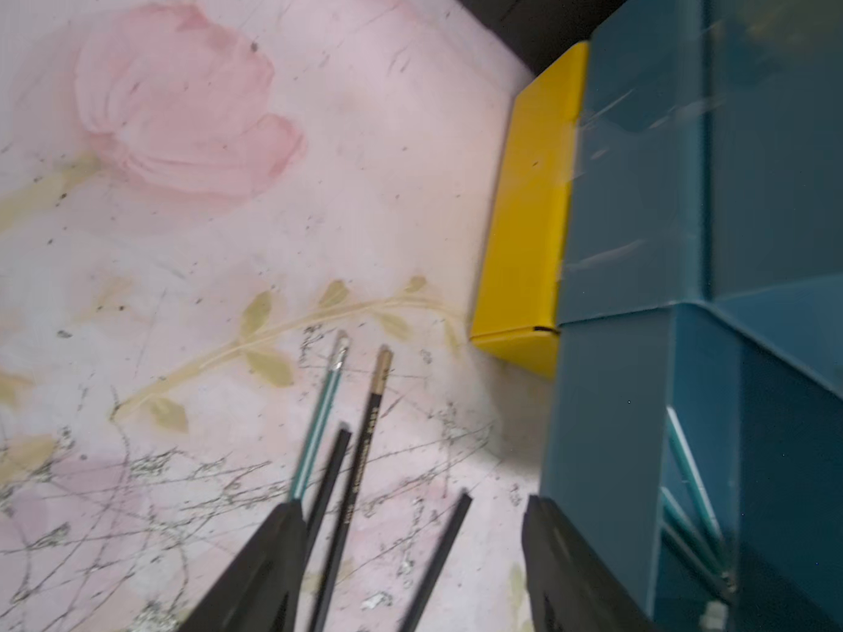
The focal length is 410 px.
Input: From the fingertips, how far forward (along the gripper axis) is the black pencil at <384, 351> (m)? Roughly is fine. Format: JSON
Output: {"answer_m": 0.15}
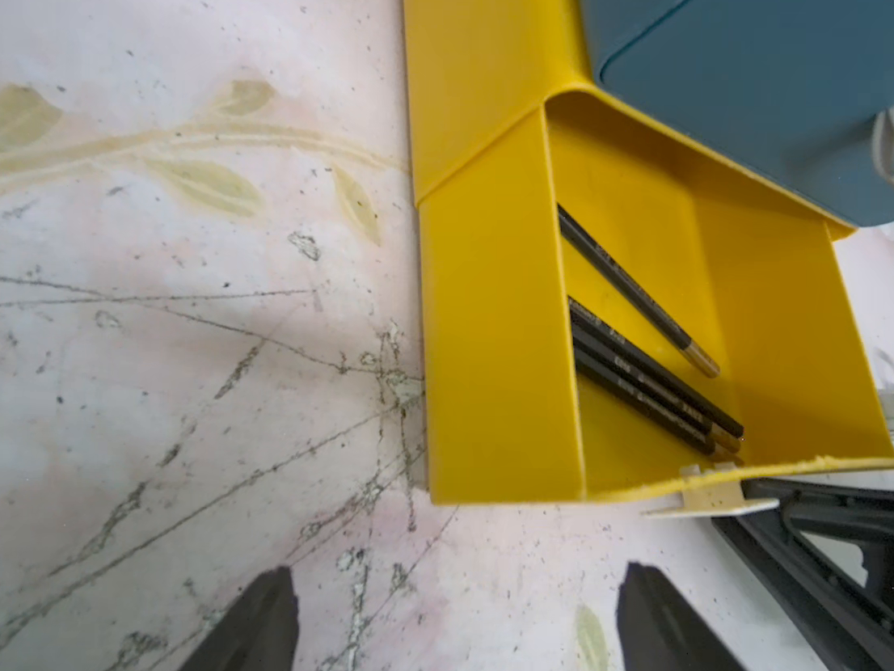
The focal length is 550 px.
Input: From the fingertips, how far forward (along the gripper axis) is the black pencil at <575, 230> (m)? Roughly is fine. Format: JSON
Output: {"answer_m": 0.15}
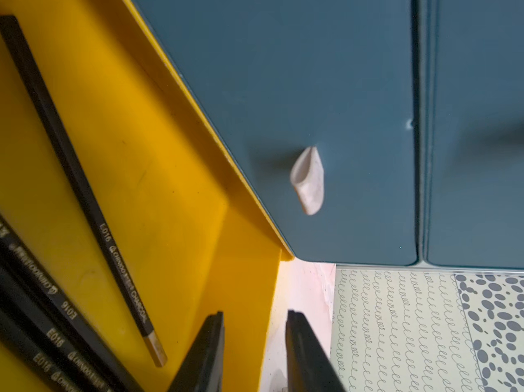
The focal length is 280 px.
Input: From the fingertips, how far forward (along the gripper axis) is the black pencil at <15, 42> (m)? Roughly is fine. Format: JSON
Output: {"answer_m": 0.05}
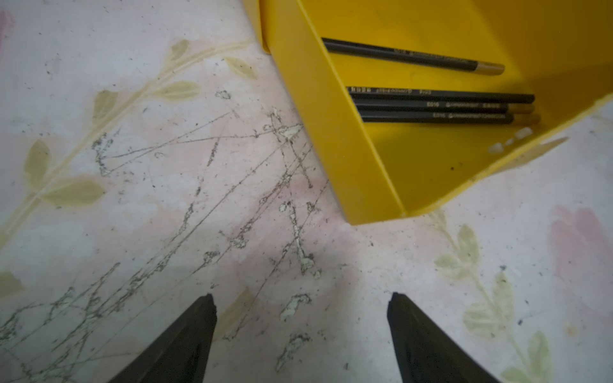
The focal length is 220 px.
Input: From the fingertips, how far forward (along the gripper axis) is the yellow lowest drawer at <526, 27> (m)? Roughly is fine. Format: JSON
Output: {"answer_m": 0.13}
